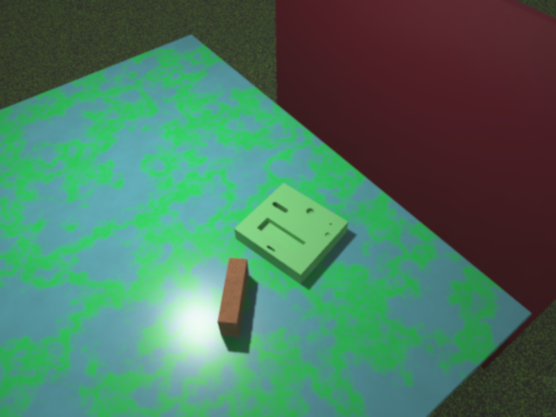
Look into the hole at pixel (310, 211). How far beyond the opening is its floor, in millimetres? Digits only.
8
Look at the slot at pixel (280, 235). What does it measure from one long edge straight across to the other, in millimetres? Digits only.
30
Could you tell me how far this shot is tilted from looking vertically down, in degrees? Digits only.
38
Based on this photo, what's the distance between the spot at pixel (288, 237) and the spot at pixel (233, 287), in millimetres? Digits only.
149
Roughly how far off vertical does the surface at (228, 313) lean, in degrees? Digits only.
90
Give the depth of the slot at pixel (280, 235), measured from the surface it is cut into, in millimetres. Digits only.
12
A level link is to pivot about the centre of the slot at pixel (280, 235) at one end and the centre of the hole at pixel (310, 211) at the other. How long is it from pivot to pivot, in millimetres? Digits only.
75
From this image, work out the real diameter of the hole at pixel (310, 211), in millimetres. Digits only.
15
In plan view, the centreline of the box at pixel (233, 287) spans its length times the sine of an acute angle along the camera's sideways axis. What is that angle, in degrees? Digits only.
6
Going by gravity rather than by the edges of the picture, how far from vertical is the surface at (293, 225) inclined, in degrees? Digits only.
90
